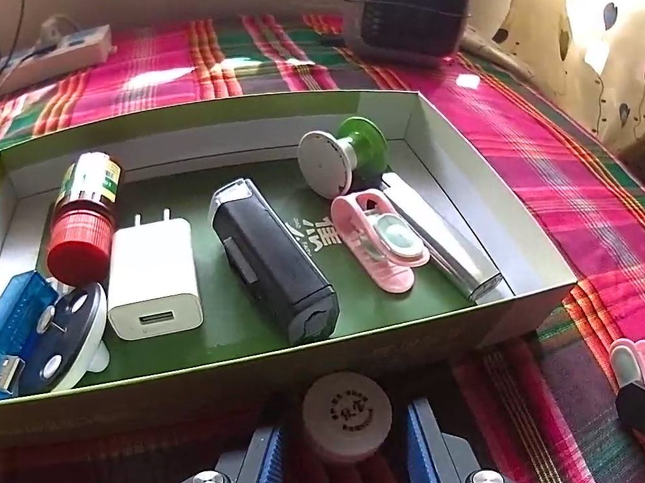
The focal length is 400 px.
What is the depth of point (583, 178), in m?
0.266
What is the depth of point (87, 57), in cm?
27.8
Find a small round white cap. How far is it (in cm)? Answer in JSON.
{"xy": [348, 419], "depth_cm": 11.2}
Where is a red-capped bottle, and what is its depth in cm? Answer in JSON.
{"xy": [83, 223], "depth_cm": 12.6}
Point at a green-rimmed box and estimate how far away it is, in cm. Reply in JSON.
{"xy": [188, 409], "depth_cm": 11.0}
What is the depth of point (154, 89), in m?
0.254
